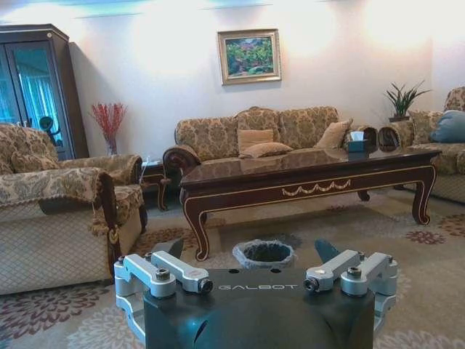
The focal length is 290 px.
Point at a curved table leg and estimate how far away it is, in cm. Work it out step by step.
Position in the image: (425, 185)
Edge pixels: (419, 223), (427, 168)
Span in pixels = sqrt((427 - 419)^2 + (223 - 168)^2) = 56 px
Real span ≈ 38.2 cm
Distance from the camera = focal length * real span / span in pixels = 290 * 38.2 / 56 = 197.8 cm
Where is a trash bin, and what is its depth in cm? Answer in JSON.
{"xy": [256, 254], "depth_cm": 130.2}
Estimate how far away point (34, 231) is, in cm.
147.0
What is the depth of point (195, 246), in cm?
203.7
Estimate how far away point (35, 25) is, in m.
2.95
